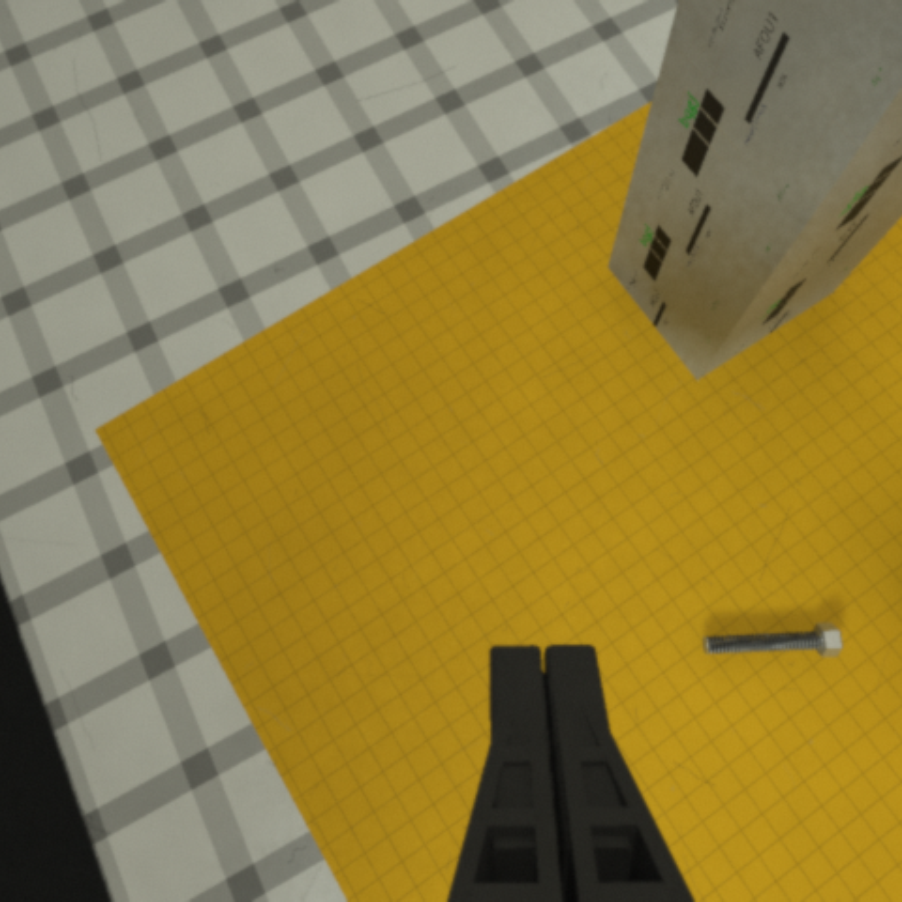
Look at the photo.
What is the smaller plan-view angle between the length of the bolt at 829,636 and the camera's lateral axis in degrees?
2 degrees.
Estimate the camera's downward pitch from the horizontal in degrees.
74 degrees.
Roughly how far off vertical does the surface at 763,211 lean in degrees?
0 degrees.
